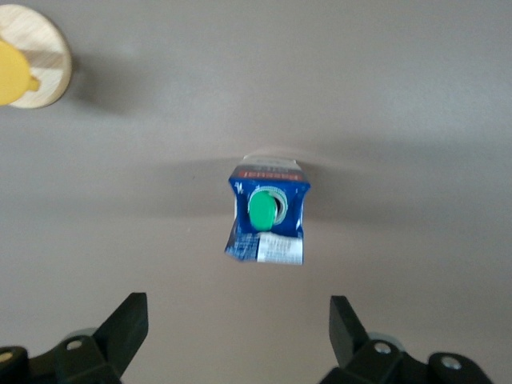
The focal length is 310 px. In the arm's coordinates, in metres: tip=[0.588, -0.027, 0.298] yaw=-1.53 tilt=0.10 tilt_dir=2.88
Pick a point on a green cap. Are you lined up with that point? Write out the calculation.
Green cap: pixel (262, 204)
Where the gripper would land: (249, 247)
Error right in the image ≈ 0.011 m
Error up in the image ≈ 0.039 m
Image right, in the arm's axes = (cos(yaw), sin(yaw)) = (cos(-1.53), sin(-1.53)) = (0.041, -0.999)
Image up, in the arm's axes = (-sin(yaw), cos(yaw)) = (0.999, 0.041)
Move = error right × image right + error up × image up = 0.011 × (0.041, -0.999) + 0.039 × (0.999, 0.041) = (0.039, -0.009) m
New position = tip + move = (0.588, -0.027) + (0.039, -0.009) = (0.627, -0.036) m
Length of the move = √(0.039² + (-0.009)²) = 0.040 m
Lined up (within 0.02 m)? 0.040 ≥ 0.02, so no
